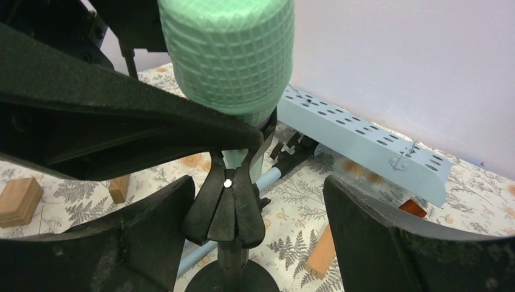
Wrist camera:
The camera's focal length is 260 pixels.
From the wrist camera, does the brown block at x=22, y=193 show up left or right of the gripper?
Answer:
Left
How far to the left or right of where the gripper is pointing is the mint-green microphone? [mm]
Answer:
Left: 7 mm
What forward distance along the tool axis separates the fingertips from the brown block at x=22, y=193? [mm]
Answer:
93 mm
